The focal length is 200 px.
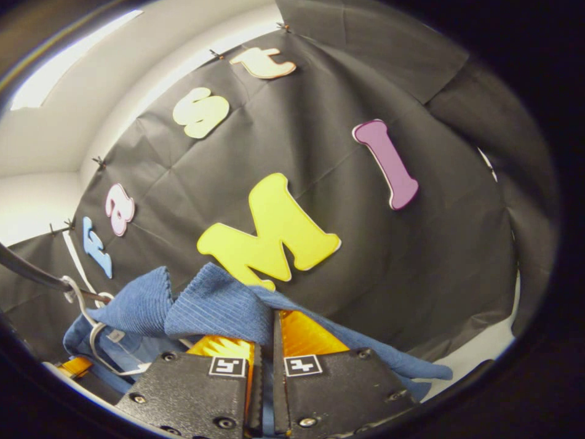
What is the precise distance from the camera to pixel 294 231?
0.522m

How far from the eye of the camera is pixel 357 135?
505 millimetres

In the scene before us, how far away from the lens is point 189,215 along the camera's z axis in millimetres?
555

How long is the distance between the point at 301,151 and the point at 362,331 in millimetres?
686

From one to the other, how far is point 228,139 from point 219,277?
55.8cm

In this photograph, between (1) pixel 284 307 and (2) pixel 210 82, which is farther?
(2) pixel 210 82

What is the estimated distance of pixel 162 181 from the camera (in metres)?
0.565

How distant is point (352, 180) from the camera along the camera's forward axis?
0.514m

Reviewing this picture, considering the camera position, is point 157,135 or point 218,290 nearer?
point 218,290

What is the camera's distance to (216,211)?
54.7 centimetres

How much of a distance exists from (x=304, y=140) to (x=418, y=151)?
376 millimetres

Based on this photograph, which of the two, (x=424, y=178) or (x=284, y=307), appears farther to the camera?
(x=424, y=178)

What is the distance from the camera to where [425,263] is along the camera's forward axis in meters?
0.529

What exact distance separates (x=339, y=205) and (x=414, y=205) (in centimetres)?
24.6

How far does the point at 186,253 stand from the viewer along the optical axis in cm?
55.7

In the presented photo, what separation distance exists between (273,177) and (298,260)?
269 mm

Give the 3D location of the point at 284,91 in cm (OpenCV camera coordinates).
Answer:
(-0.8, -48.7, 52.7)

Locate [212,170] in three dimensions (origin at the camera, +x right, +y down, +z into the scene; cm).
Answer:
(-24.2, -17.5, 55.1)

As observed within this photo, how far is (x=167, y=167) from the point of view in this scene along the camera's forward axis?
1.852ft

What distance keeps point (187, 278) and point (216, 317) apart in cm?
57.1

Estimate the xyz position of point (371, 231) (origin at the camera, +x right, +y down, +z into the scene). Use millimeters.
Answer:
(222, 37, 517)
